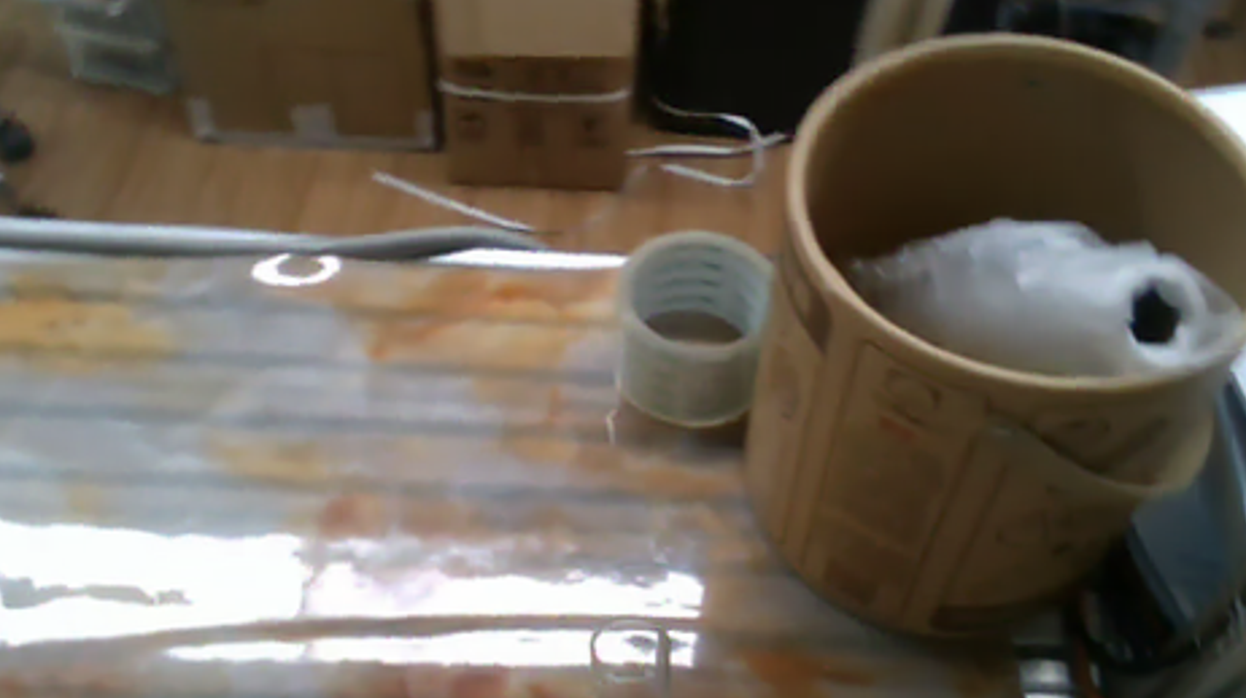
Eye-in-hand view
Is the width of the big cardboard drum above 8 centimetres? (Y/N)
Y.
So how long's the big cardboard drum?
About 28.1 centimetres.
Tell me the distance from the viewpoint to the big cardboard drum.
About 49.6 centimetres.
